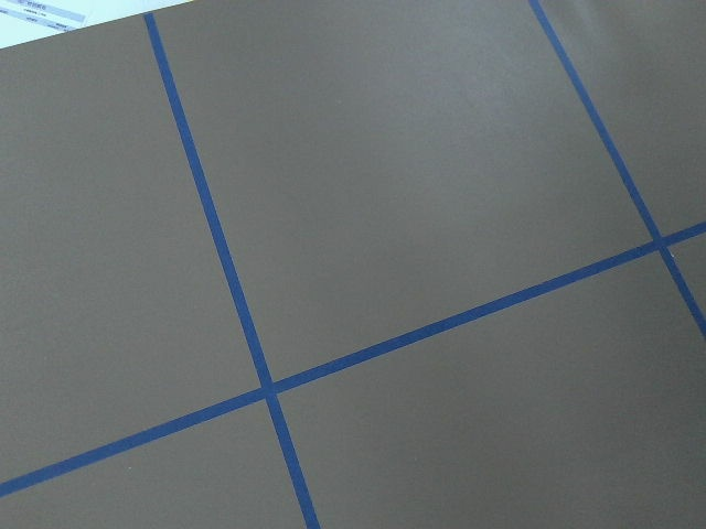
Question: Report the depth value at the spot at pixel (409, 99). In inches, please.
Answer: 20.8 in

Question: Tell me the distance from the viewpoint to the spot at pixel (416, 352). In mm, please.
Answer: 464 mm

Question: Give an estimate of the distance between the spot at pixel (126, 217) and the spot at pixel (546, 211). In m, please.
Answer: 0.404 m

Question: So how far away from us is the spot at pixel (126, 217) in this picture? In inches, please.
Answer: 18.7 in

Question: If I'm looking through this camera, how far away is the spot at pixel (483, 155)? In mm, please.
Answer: 518 mm

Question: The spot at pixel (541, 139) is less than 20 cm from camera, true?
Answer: no

